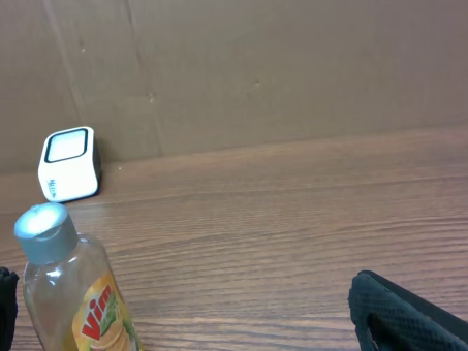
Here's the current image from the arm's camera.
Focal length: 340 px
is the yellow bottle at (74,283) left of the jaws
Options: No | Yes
Yes
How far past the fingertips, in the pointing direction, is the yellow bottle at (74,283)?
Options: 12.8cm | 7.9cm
7.9cm
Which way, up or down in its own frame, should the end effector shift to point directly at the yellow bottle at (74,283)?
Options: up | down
down
